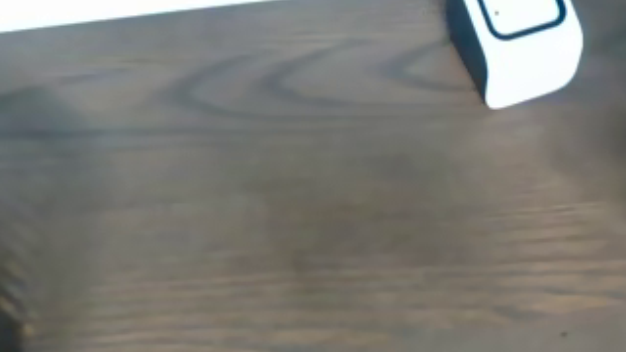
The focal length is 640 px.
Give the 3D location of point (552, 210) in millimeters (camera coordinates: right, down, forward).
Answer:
(200, 28, 517)

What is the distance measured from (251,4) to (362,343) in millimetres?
354

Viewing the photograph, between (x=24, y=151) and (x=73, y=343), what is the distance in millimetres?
186

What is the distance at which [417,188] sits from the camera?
53.4 cm

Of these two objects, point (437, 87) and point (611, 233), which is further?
point (437, 87)

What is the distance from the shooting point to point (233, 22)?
25.07 inches

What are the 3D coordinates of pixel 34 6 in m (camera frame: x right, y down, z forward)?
(-0.259, -0.156, 0.633)

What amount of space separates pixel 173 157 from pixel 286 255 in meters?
0.137

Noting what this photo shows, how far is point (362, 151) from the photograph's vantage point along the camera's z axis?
556mm

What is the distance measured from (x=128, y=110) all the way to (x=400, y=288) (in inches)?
11.53

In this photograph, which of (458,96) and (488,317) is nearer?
(488,317)

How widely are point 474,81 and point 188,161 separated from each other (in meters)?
0.264

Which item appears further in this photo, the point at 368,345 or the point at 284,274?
the point at 284,274

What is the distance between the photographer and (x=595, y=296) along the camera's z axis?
1.566ft

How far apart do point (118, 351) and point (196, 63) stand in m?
0.274

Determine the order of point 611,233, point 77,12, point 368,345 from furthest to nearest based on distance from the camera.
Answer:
point 77,12 → point 611,233 → point 368,345

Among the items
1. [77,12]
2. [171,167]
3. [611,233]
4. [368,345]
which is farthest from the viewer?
[77,12]

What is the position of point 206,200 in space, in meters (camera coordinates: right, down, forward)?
(-0.088, 0.022, 0.542)

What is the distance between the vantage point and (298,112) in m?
0.581

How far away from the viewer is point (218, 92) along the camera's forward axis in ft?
1.958

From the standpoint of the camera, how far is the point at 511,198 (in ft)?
1.721

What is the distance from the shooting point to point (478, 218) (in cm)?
51.8

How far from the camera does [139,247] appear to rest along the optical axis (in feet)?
1.722
